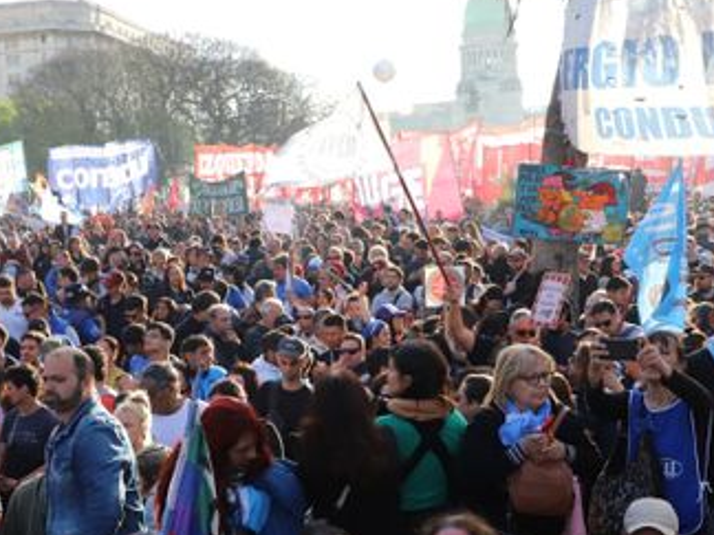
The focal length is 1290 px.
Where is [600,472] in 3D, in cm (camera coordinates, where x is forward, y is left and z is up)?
(594, -112, -94)

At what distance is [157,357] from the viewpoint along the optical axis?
8.70 metres

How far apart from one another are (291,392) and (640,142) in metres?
2.71

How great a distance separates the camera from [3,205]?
37.1 m

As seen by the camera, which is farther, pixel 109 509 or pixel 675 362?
pixel 675 362

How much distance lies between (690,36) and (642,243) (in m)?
1.87

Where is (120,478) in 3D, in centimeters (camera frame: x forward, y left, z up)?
(522, 98, -87)

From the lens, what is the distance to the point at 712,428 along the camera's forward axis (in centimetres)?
622

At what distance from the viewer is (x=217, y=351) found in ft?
35.6

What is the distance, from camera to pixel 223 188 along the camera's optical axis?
1069 inches

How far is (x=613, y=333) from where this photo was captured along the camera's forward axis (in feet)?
31.4

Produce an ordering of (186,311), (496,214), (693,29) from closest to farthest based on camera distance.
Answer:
(693,29) → (186,311) → (496,214)

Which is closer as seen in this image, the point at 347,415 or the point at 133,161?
the point at 347,415

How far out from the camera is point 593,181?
10.6 m

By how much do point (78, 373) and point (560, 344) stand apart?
16.9 ft

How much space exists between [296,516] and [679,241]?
4.35 metres

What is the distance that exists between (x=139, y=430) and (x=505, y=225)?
2324cm

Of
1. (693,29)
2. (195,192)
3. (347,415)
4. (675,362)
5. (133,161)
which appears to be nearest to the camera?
(347,415)

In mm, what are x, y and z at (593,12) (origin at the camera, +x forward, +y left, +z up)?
(8924, -1584, 1708)

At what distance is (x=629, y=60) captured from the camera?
8.39 m

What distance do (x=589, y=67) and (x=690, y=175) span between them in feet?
98.8

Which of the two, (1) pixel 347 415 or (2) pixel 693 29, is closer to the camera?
(1) pixel 347 415

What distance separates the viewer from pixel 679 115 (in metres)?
7.82
